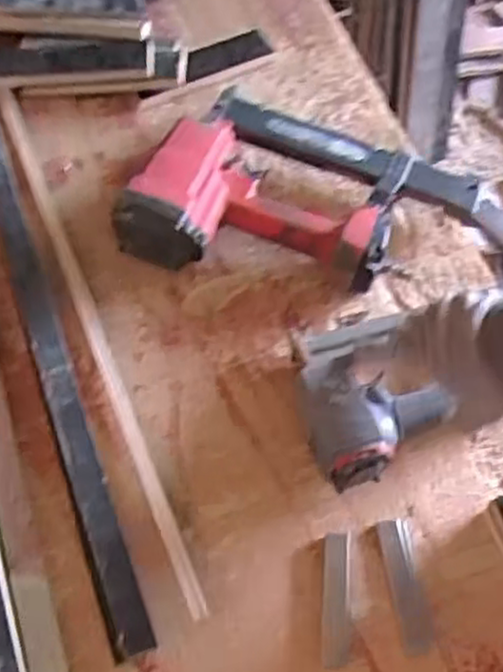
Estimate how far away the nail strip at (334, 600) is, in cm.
60.5
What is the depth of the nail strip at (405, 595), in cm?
61.6
